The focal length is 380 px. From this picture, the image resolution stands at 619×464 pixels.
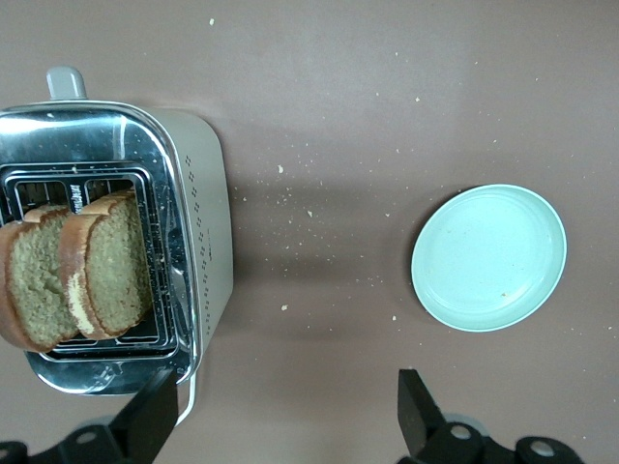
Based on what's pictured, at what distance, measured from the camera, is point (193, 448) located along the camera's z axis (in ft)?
1.874

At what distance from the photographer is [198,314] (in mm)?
321

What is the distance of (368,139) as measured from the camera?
451mm

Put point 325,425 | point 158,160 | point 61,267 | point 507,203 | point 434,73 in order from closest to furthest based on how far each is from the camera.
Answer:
point 61,267, point 158,160, point 434,73, point 507,203, point 325,425

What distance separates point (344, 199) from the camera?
1.542ft

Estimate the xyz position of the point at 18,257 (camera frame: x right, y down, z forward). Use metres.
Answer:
(-0.204, 0.015, 0.258)

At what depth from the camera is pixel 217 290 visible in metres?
0.389

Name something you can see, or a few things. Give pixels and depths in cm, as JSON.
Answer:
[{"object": "slices", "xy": [98, 266], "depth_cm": 26.0}, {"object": "green plate", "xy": [488, 257], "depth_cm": 49.2}]

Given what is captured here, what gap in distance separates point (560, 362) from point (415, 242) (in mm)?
296

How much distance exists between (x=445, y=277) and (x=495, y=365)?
6.66 inches

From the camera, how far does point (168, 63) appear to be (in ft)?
1.383

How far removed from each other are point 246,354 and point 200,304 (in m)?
0.230

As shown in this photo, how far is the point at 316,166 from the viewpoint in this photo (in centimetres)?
45.8

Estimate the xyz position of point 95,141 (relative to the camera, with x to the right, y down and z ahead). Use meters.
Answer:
(-0.156, -0.068, 0.268)

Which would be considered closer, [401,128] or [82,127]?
[82,127]

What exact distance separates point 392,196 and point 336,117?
11.9cm

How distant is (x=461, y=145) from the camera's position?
1.493ft

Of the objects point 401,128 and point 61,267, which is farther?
point 401,128
